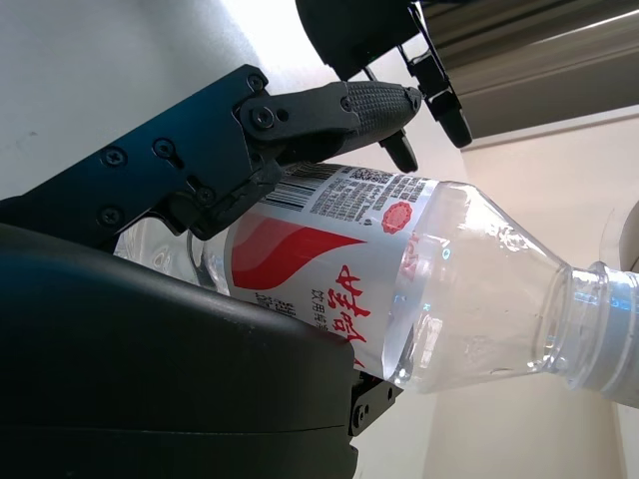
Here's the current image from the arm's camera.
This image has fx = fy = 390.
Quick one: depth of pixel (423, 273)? 3.4 in
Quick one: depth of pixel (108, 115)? 9.0 in
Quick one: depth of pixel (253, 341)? 2.7 in
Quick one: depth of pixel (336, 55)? 13.1 in
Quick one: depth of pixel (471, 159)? 41.7 in
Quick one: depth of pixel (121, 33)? 9.4 in
